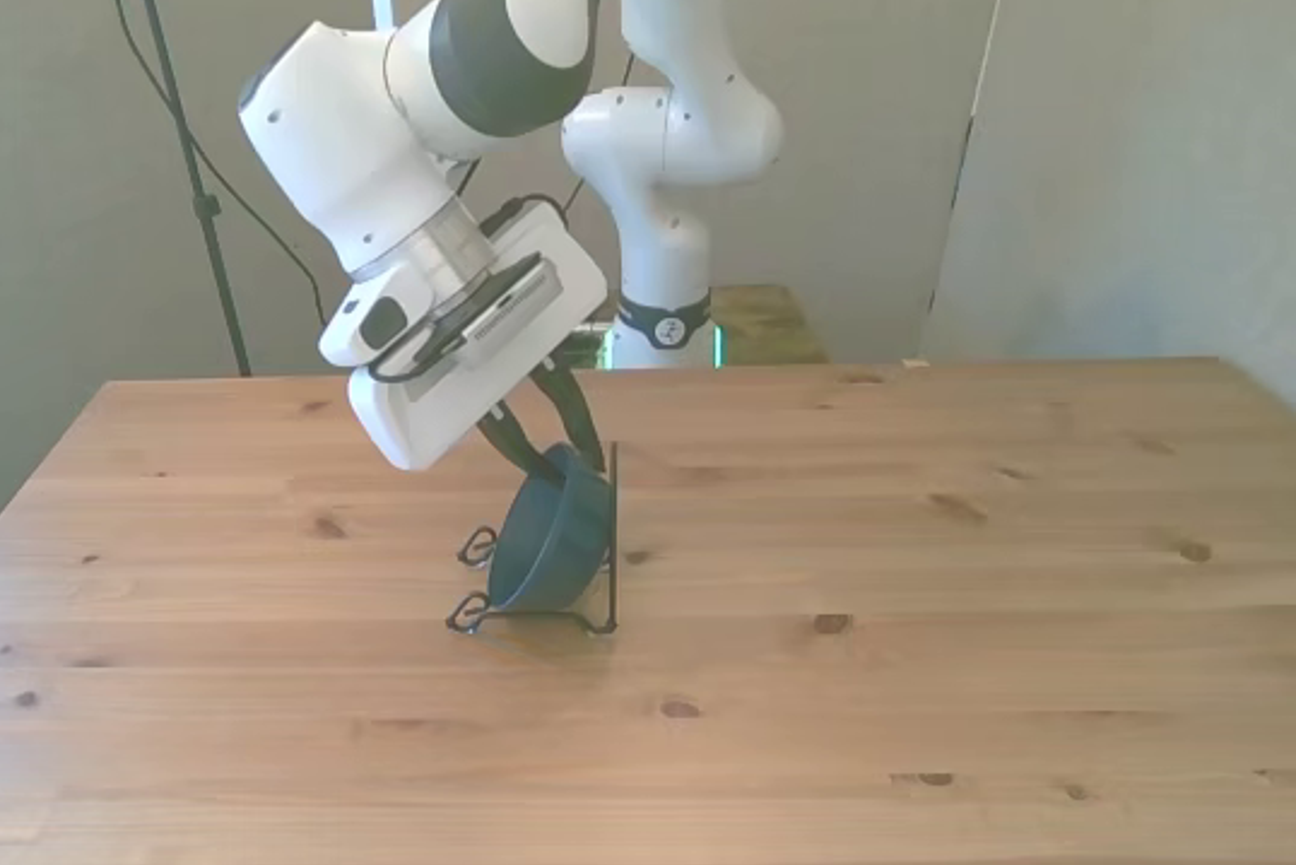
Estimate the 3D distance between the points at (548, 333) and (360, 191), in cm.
16.3
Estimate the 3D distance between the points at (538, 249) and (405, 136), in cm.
11.9
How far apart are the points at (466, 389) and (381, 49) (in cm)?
22.2
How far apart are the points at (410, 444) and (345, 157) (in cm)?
18.0
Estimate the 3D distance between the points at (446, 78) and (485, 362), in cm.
18.0
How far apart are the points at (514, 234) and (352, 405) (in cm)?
15.9
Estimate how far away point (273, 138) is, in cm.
55.4
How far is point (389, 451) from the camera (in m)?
0.610
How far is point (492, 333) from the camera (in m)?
0.632
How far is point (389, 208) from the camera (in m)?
0.571
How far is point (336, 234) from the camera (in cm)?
58.5
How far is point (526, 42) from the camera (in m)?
0.523
